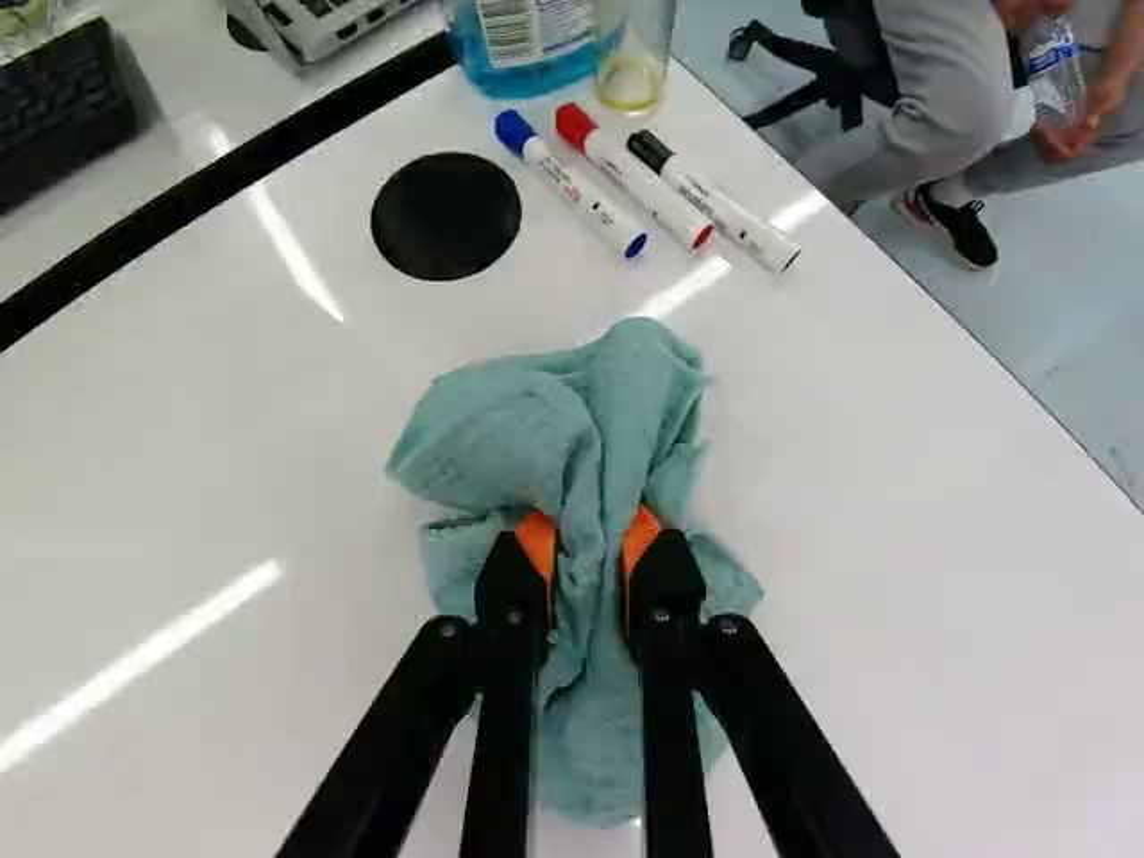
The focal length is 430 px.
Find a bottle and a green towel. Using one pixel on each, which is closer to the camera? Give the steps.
Bottle: pixel (522, 49), depth ≈ 24.2 cm
Green towel: pixel (578, 433), depth ≈ 13.1 cm
Depths: 13.1 < 24.2
Closer: green towel
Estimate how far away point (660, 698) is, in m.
0.101
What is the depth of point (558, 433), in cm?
13.0
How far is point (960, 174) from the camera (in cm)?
100.3
